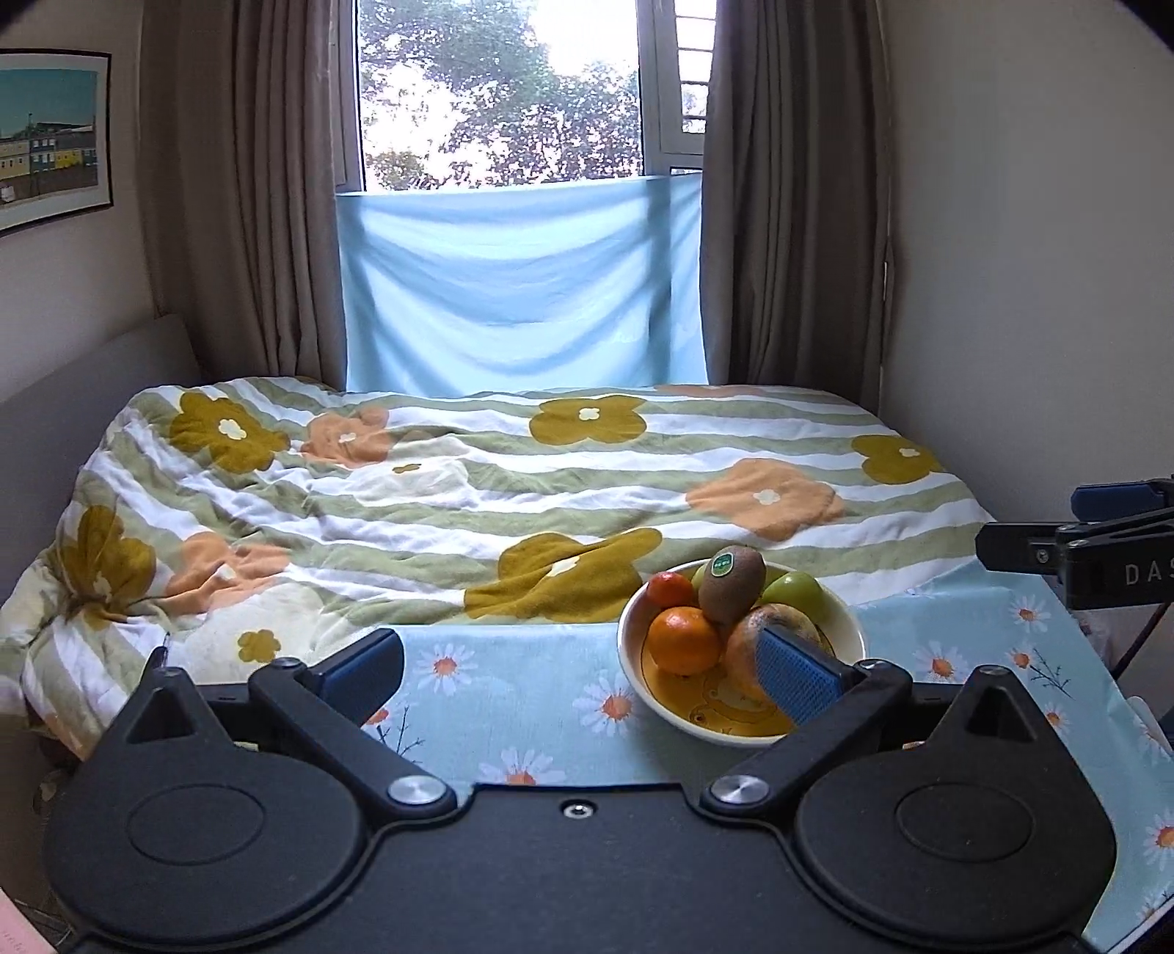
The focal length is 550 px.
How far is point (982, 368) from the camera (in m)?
0.970
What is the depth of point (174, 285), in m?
1.224
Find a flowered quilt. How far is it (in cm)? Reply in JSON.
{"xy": [246, 521], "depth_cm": 93.4}
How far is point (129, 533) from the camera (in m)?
0.762
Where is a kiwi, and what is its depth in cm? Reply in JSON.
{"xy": [735, 574], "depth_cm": 38.4}
